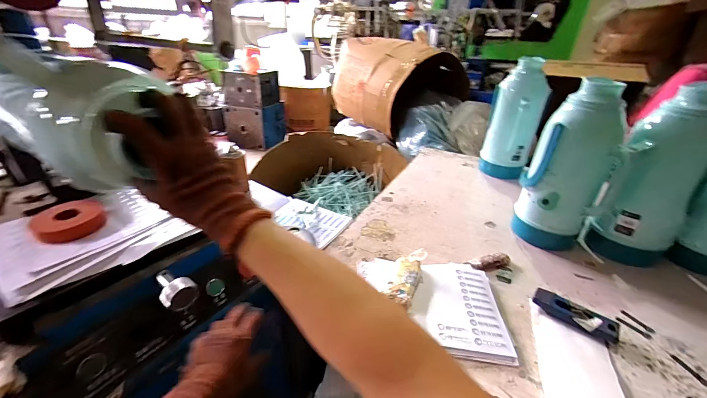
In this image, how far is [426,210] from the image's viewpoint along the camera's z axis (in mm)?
912

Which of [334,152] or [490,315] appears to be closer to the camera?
[490,315]

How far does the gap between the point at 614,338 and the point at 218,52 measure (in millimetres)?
779

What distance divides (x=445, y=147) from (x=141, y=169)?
1.344 meters

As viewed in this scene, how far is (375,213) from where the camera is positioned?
86.7 centimetres

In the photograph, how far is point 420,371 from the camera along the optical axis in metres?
0.195

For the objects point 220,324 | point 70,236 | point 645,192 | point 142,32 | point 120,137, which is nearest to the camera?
point 120,137

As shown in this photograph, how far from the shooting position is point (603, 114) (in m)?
0.648

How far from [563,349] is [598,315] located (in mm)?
108

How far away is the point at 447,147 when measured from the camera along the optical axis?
145.5 cm

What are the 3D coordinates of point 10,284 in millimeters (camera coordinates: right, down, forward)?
(-474, 118, 416)

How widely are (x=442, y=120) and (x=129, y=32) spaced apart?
1416 mm

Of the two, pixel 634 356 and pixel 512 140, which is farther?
pixel 512 140

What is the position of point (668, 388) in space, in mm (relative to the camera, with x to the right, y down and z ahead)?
(483, 290, 461)

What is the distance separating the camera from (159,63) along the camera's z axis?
122.3 centimetres

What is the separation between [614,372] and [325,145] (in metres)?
1.233

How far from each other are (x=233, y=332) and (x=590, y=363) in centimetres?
56.0

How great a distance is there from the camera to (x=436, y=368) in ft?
0.645

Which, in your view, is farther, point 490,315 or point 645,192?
point 645,192

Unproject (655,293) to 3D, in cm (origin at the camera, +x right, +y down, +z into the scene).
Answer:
(64.5, 20.1, 64.5)

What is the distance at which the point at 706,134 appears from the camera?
0.604 meters

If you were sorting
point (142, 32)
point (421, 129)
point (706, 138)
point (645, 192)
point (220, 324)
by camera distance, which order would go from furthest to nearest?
point (421, 129) → point (142, 32) → point (645, 192) → point (706, 138) → point (220, 324)

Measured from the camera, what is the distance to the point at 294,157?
138.9cm
